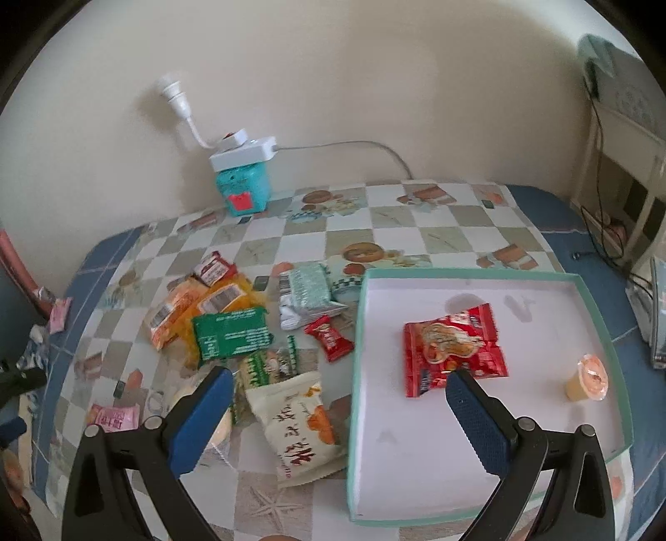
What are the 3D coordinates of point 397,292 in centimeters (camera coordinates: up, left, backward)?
(0.0, -6.5, -27.1)

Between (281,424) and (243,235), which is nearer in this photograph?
(281,424)

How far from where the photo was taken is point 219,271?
0.295m

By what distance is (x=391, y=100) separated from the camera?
33.6cm

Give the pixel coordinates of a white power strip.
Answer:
(242, 155)

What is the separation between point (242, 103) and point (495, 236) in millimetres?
466

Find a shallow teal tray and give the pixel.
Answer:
(602, 331)

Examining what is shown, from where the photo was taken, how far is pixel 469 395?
0.264 feet

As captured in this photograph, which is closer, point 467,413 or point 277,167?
point 467,413

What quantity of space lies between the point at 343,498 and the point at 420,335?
155 mm

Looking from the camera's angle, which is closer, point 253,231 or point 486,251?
point 486,251

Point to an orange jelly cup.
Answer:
[589, 378]

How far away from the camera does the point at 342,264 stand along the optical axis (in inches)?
12.36

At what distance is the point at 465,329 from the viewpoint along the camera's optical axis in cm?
18.8

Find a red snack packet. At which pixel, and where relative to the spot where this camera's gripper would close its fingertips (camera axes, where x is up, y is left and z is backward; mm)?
[453, 349], offset (-8, -91, -55)

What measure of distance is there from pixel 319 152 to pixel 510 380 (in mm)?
447

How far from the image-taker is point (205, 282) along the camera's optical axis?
0.290 meters

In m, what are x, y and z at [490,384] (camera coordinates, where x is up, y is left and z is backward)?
(-0.083, -0.139, -0.192)

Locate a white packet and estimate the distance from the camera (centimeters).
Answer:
(299, 424), 17.4 centimeters

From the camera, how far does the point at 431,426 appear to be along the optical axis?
17.9 centimetres

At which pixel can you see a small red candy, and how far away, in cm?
(329, 337), 23.3 cm

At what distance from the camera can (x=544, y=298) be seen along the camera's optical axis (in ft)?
0.784

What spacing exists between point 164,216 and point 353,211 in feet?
1.475
